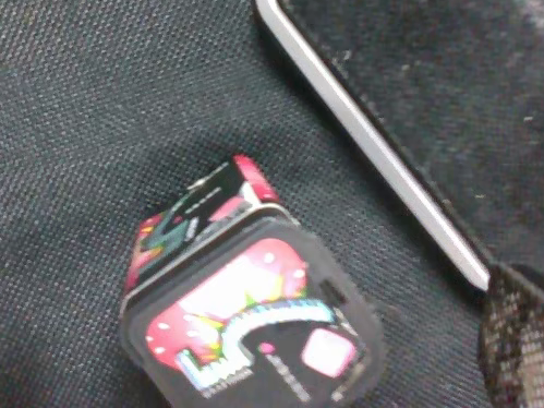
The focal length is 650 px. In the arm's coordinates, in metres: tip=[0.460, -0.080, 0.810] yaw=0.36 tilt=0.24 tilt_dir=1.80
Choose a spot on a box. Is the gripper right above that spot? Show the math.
Box: pixel (248, 315)
Going straight down, the gripper lands at: (229, 306)
Error right in the image ≈ 0.003 m
Error up in the image ≈ -0.002 m
Image right, in the arm's axes = (cos(yaw), sin(yaw)) = (cos(0.36), sin(0.36)) = (0.936, 0.352)
Image up, in the arm's axes = (-sin(yaw), cos(yaw)) = (-0.352, 0.936)
Move = error right × image right + error up × image up = 0.003 × (0.936, 0.352) + (-0.002) × (-0.352, 0.936) = (0.004, -0.001) m
Target = tip + move = (0.460, -0.080) + (0.004, -0.001) = (0.464, -0.081) m
Distance to move = √(0.004² + (-0.001)²) = 0.004 m
Lined up (within 0.02 m)? 0.004 < 0.02, so yes
